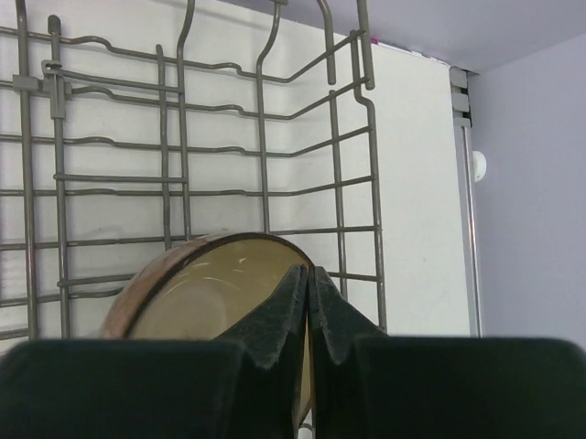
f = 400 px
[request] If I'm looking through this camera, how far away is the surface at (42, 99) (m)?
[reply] 0.224
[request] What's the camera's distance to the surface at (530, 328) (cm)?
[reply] 43.5
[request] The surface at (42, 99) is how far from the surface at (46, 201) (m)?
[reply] 0.057
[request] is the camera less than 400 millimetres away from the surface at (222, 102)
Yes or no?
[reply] Yes.
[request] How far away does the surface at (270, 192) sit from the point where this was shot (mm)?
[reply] 297
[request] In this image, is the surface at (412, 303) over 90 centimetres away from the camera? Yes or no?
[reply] No.
